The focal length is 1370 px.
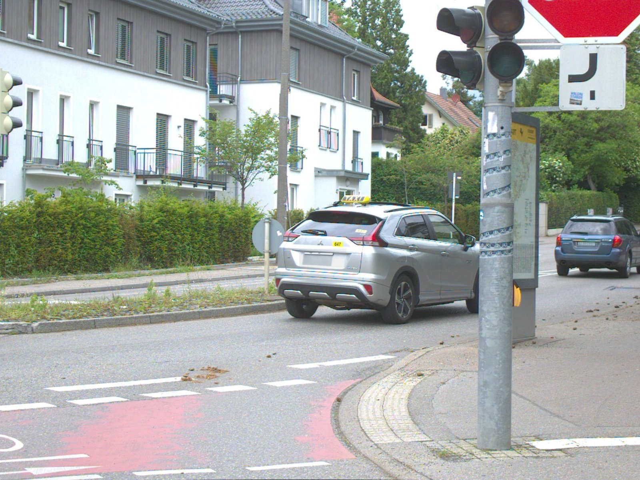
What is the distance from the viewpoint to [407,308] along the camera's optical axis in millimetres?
18757

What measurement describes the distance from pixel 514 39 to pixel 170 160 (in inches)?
1680

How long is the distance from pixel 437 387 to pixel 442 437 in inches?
102

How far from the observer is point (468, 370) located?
13.3 metres

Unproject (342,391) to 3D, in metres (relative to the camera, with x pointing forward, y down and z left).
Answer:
(12.25, 1.34, -0.20)

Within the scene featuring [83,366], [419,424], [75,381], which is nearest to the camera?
[419,424]

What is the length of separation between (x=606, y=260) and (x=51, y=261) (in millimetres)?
13101

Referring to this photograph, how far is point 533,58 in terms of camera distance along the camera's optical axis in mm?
8773

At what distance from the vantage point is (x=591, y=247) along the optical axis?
32.4 m

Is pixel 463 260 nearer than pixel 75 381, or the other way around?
pixel 75 381

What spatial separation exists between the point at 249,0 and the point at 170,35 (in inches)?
430

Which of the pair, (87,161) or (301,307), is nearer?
(301,307)

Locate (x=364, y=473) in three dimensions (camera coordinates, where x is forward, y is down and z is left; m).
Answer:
(8.39, 1.42, -0.27)

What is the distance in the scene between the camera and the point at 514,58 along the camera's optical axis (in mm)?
8636

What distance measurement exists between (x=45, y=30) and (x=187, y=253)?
34.6ft

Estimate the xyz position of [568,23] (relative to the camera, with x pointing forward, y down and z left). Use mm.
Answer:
(8873, -1385, -1602)

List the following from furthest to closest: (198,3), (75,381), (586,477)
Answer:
(198,3) > (75,381) > (586,477)

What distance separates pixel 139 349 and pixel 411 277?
490cm

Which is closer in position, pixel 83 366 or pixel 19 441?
pixel 19 441

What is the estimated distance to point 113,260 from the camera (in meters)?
34.4

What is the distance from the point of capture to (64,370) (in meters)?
13.2

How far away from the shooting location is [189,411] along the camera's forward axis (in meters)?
10.9

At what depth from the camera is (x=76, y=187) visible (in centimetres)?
3801
